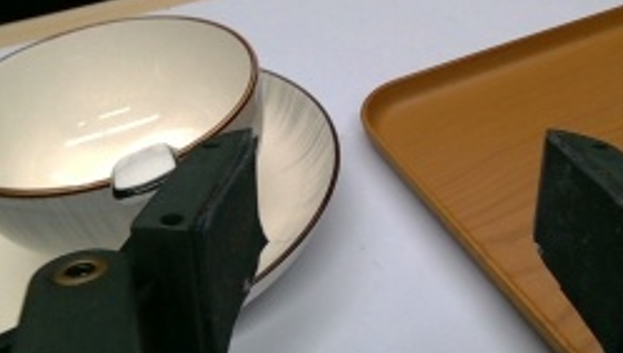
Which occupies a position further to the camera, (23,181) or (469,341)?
(23,181)

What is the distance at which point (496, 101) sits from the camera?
11.23 inches

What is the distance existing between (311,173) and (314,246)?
33 millimetres

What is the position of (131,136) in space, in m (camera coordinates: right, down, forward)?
(-0.079, -0.018, 0.250)

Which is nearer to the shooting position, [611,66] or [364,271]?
[364,271]

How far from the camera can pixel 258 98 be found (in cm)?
20.1

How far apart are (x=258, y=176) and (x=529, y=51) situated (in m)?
0.182

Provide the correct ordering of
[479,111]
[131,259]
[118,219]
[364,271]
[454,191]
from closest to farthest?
[131,259] → [118,219] → [364,271] → [454,191] → [479,111]

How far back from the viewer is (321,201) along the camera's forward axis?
0.669 feet

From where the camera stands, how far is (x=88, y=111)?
0.246m

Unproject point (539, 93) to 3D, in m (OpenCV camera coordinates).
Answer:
(0.125, -0.045, 0.286)

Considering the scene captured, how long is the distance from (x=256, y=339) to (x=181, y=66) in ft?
0.403

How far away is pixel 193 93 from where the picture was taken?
0.246 metres

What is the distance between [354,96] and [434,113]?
0.163 ft

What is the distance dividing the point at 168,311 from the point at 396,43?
0.299 m

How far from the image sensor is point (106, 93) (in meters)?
0.248

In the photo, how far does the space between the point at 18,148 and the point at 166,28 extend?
7.7 cm

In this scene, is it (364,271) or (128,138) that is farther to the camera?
(128,138)

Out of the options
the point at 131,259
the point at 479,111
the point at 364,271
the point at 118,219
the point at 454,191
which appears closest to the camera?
the point at 131,259

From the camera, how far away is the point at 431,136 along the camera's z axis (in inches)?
10.60

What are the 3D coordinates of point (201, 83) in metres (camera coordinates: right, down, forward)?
(-0.047, -0.040, 0.242)

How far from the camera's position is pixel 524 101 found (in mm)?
282

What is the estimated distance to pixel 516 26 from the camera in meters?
0.353
